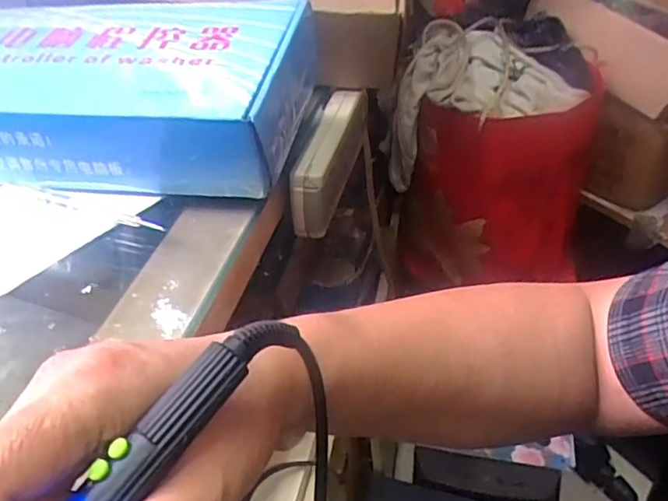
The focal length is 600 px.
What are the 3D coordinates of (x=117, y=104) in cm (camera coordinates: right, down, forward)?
(-16.9, -11.4, 47.1)

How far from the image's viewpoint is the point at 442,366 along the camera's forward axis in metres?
0.316

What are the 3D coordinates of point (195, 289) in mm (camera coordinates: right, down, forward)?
(-88, 24, 383)

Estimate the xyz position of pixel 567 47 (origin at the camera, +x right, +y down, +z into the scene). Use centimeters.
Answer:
(30.9, -26.9, 79.8)

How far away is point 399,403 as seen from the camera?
30.7 centimetres

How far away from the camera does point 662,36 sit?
797mm

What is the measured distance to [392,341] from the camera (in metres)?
0.301

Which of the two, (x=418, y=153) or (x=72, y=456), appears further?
(x=418, y=153)

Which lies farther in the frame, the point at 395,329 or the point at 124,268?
the point at 124,268

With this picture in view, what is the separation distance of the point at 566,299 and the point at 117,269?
0.997ft

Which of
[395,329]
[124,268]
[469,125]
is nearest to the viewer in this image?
[395,329]

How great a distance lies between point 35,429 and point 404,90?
0.716 metres

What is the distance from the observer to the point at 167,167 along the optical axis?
41.4 cm

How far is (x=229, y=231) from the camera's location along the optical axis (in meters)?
0.408

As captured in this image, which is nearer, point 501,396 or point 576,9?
point 501,396

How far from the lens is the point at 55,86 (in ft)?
1.554

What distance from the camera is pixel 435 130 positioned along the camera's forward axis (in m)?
0.774

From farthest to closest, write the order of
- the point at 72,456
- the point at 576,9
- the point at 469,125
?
the point at 576,9, the point at 469,125, the point at 72,456

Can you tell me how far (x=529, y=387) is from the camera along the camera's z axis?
345 mm

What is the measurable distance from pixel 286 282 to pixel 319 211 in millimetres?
272

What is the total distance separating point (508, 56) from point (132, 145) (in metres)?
0.568

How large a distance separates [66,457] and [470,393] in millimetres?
215

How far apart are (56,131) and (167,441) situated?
306 millimetres
